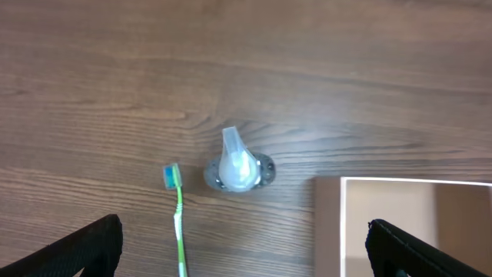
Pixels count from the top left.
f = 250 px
Operator: Where's the green toothbrush relative to the claw, left or right?
(A) left (B) right
Robot: A
Operator: How far does the arm still need to advance before the fingertips are even with the green toothbrush?
(A) 0.153 m (B) 0.345 m (C) 0.230 m
Robot: C
